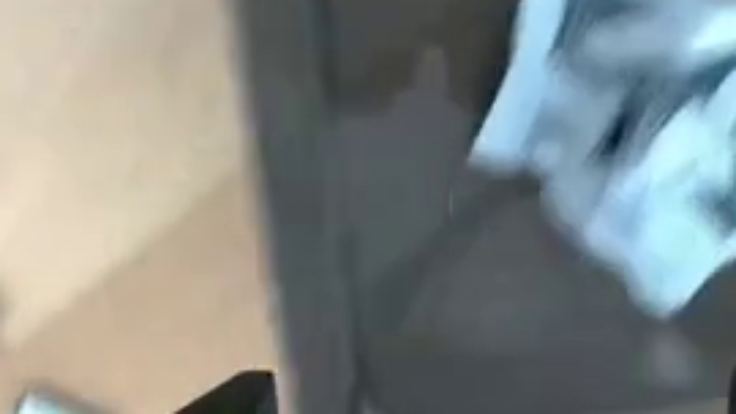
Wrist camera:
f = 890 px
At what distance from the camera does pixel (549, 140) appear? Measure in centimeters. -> 20.1
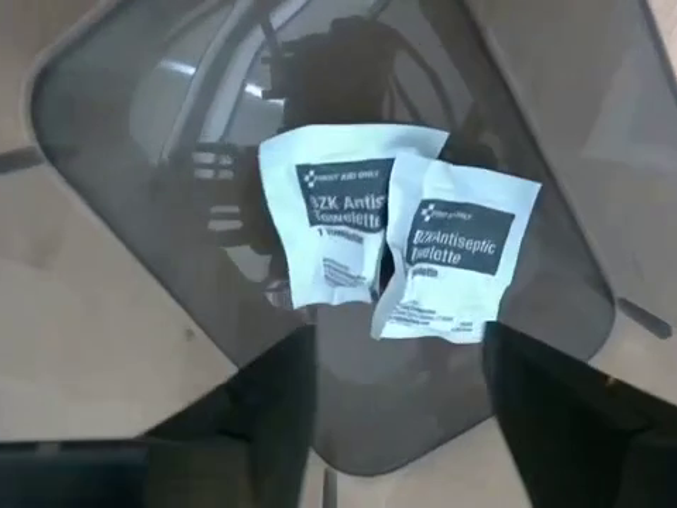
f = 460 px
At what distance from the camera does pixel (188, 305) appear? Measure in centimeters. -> 14.8
